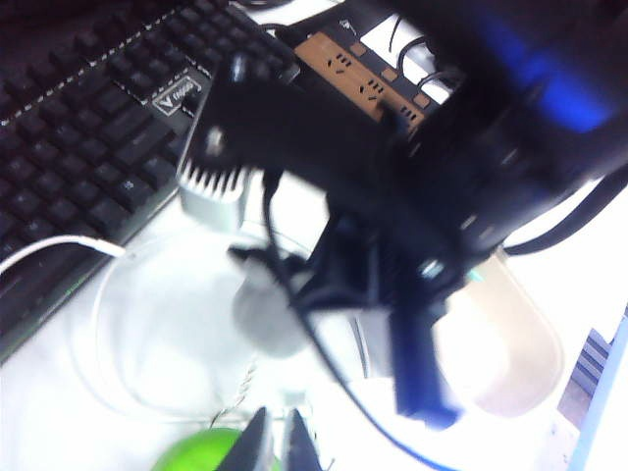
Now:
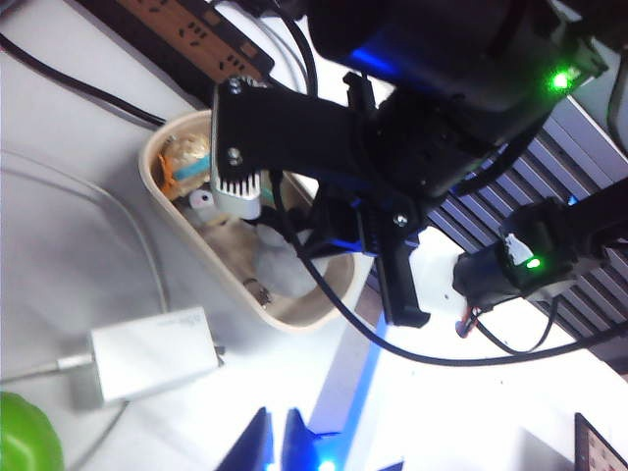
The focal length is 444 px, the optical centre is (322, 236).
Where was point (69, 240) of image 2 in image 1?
hidden
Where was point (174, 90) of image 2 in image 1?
hidden
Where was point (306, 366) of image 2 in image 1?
[504, 457]
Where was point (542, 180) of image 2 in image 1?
out of view
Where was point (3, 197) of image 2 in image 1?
hidden
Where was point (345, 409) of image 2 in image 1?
out of view
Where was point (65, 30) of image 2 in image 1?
hidden
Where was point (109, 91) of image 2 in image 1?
hidden
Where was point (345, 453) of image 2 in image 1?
out of view
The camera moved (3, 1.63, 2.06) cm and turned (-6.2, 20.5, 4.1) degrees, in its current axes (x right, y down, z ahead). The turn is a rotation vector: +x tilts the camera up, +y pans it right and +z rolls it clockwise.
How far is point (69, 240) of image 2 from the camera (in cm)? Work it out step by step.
Same point in image 1: hidden, so can't triangulate
Estimated depth ≈ 30.1 cm
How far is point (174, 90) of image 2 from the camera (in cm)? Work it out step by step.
Same point in image 1: hidden, so can't triangulate
Estimated depth ≈ 40.1 cm
